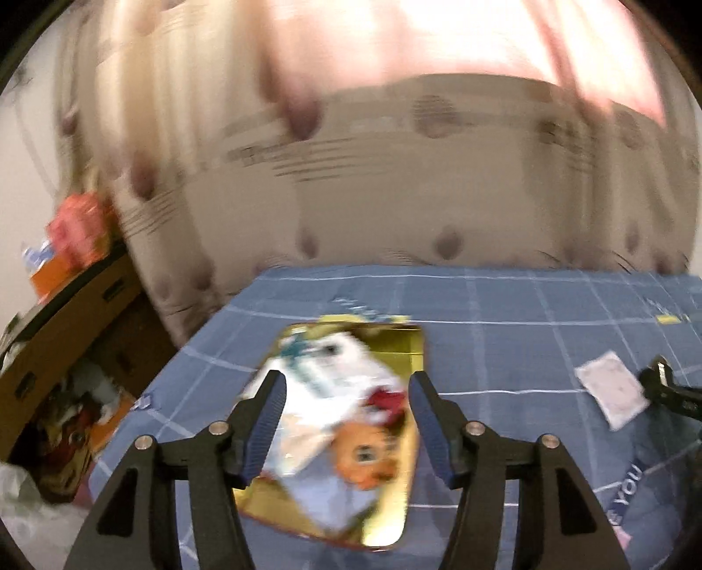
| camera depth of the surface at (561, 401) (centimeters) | 20.5 |
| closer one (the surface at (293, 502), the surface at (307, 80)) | surface at (293, 502) |
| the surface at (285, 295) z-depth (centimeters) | 50.0 |
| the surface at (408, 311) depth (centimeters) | 39.3 |
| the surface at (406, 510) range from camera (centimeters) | 13.3 |
